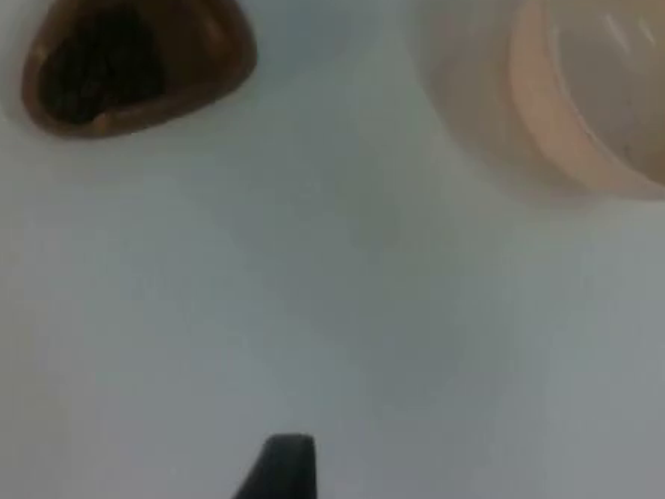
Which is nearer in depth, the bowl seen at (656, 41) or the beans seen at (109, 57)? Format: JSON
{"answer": "beans"}

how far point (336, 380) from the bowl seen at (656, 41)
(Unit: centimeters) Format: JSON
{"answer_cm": 25.2}

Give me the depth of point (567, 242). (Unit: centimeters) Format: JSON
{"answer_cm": 44.9}

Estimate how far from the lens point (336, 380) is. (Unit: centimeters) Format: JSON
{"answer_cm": 38.8}

